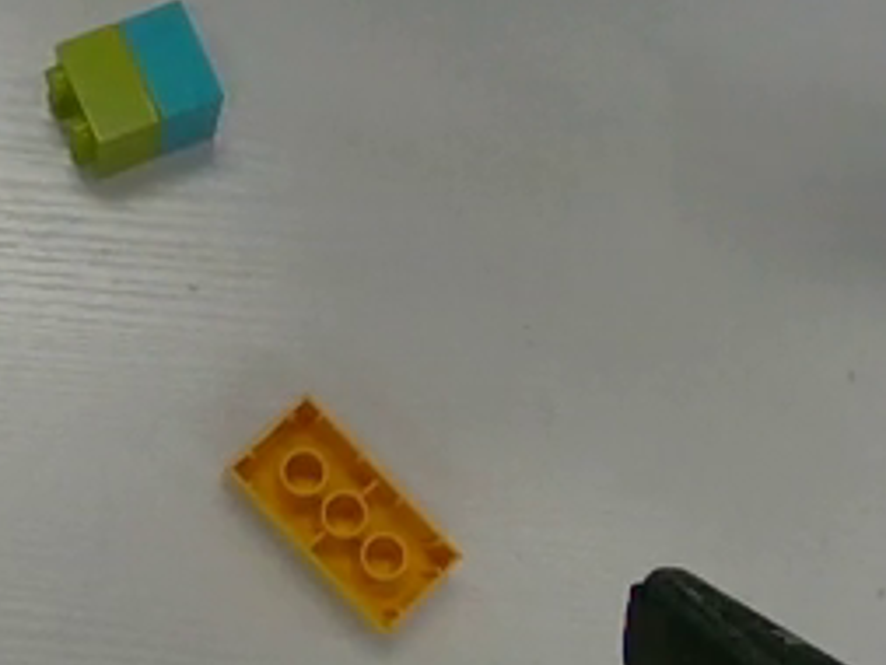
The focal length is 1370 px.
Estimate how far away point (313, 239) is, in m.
0.410
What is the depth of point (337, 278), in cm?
40.9
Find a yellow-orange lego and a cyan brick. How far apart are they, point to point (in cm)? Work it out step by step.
Yellow-orange lego: pixel (330, 502), depth ≈ 38.3 cm
Cyan brick: pixel (176, 64), depth ≈ 38.1 cm
Difference across the image ≈ 12.9 cm
Depth difference = 38.3 - 38.1 = 0.2 cm
Distance = √(difference across the image² + depth difference²) = √(12.9² + 0.2²) = 12.9 cm
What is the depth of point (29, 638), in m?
0.382
